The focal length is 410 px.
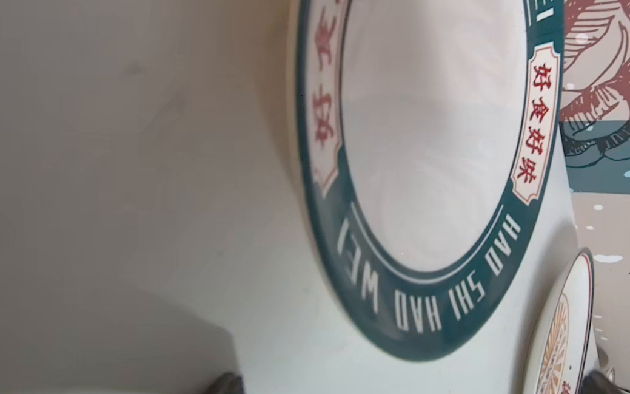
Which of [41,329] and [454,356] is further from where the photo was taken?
[454,356]

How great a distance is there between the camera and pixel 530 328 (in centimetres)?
28.1

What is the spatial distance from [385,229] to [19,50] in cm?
9.7

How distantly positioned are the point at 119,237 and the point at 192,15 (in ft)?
0.13

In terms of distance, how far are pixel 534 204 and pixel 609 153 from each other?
14.6cm

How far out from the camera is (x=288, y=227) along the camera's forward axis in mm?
108

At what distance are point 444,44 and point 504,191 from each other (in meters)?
0.08

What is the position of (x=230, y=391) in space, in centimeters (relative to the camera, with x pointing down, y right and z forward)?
(3.8, -1.6, 9.7)

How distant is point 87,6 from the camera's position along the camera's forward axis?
0.07m

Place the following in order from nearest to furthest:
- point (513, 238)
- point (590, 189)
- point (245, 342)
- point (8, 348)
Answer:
point (8, 348) → point (245, 342) → point (513, 238) → point (590, 189)

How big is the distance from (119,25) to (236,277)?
0.05 meters

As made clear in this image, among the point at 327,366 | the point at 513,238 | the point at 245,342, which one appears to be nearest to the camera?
the point at 245,342

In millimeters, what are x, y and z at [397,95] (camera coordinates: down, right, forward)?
(-32, 28, 131)

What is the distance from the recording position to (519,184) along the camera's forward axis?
0.19m

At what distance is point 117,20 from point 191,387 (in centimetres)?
6.9

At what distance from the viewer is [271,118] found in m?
0.10

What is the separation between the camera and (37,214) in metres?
0.07

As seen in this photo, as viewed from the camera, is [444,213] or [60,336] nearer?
[60,336]

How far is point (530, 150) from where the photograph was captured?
0.19m

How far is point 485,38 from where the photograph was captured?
0.16 m

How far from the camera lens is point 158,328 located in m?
0.09

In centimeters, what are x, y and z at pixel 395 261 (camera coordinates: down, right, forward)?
(1.9, 2.7, 13.4)

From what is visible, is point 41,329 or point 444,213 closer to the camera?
point 41,329
